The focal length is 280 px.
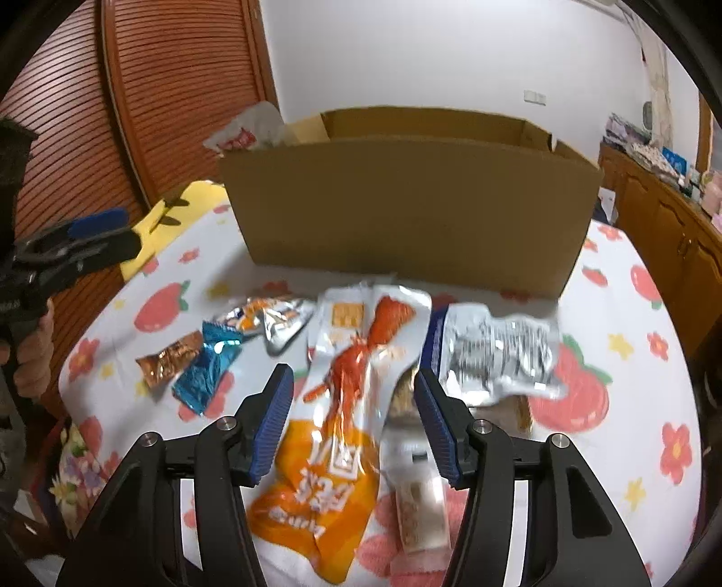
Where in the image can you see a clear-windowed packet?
(420, 497)

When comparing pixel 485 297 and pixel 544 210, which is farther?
pixel 485 297

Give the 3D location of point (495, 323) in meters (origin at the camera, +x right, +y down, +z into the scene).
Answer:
(0.082, 0.014, 0.147)

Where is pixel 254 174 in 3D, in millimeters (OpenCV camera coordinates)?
(-80, -100, 198)

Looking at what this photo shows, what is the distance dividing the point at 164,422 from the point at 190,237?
0.299 metres

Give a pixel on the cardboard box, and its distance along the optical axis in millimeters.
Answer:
(415,212), 186 millimeters

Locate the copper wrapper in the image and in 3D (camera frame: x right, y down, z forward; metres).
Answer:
(169, 359), at (-0.144, 0.047, 0.179)

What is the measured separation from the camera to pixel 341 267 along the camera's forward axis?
249mm

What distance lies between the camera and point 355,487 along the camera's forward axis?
0.108m

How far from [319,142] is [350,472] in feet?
0.638

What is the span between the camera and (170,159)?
647 mm

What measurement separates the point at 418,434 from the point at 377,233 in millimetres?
145

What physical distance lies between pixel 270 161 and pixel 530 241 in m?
0.202

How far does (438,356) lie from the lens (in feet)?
0.493

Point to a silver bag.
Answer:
[497,352]

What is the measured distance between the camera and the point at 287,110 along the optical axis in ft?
6.054

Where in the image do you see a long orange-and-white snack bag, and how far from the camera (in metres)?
(343, 416), 0.132 metres

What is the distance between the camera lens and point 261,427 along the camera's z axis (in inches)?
3.00

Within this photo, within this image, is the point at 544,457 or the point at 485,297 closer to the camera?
the point at 544,457

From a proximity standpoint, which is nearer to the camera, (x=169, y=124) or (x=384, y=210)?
(x=384, y=210)

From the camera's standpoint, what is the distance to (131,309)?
0.255 m

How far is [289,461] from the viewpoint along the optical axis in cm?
12.1
